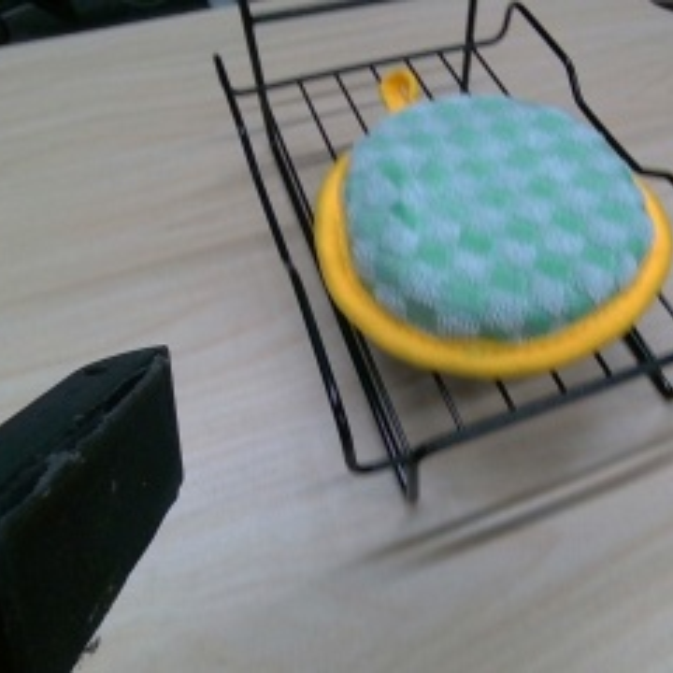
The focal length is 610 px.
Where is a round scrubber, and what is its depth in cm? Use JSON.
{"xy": [494, 228], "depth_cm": 19.3}
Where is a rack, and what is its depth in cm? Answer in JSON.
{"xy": [436, 399], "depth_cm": 23.0}
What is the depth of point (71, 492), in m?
0.065
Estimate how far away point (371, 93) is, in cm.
33.2
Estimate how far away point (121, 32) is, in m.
0.361
